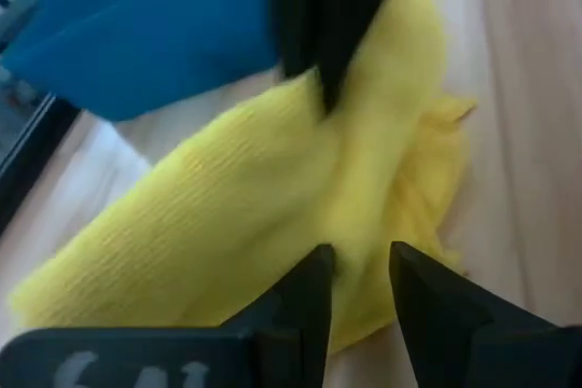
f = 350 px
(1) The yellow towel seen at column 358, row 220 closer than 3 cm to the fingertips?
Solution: yes
